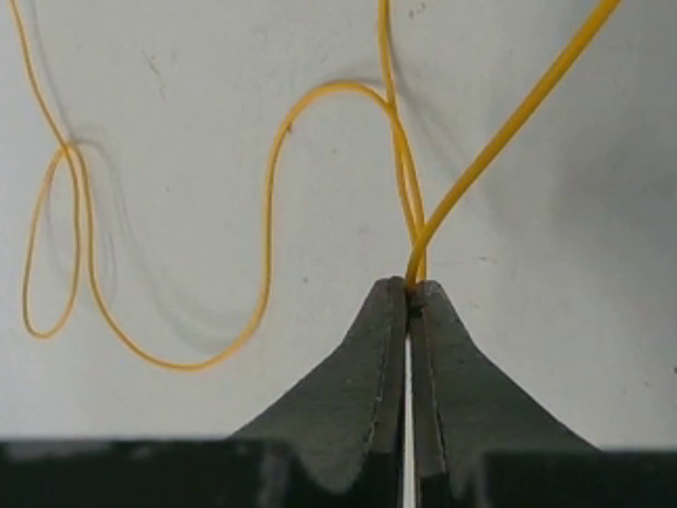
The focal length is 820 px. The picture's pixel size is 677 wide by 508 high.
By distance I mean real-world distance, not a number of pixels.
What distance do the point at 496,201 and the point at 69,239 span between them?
22.9 cm

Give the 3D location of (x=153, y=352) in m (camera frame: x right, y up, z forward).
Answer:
(-0.073, -0.038, 0.331)

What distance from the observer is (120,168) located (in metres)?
0.313

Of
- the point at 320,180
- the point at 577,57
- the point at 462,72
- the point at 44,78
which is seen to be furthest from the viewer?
the point at 44,78

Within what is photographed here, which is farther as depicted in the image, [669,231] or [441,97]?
[441,97]

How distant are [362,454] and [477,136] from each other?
0.418ft

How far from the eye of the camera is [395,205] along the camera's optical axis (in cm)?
21.4

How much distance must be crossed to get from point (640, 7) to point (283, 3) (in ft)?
0.349

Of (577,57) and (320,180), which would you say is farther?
(320,180)

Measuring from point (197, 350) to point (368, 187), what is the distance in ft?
0.387

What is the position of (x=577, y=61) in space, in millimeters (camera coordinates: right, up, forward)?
(50, 41, 164)

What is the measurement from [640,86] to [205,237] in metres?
0.167

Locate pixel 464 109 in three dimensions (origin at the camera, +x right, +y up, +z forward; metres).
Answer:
(0.029, 0.035, 0.188)

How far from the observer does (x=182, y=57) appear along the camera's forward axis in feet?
0.868

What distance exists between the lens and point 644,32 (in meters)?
0.152

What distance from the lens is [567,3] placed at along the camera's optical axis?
162mm

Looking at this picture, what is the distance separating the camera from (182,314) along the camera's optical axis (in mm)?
307

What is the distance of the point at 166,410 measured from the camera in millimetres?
337

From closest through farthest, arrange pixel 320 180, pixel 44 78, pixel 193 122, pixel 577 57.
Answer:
pixel 577 57
pixel 320 180
pixel 193 122
pixel 44 78

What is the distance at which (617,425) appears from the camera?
7.18 inches

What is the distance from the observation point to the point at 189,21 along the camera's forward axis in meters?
0.257

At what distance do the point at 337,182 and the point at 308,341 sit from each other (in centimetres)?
5.6

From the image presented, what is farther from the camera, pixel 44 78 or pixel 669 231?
pixel 44 78
